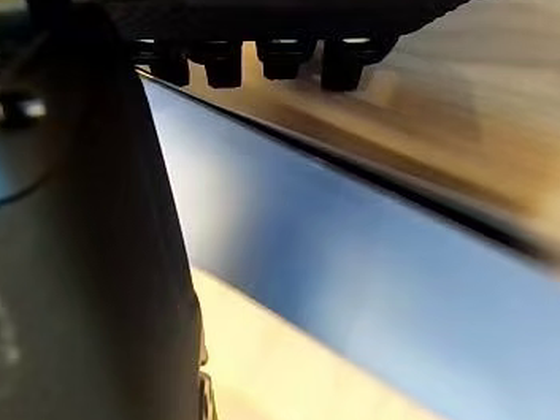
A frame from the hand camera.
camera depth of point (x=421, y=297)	12 cm
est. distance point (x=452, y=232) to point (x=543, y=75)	4 cm
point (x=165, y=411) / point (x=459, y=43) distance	11 cm
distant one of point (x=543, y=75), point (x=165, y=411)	Point (x=543, y=75)
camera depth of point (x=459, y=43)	12 cm
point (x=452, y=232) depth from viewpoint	12 cm
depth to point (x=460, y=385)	12 cm
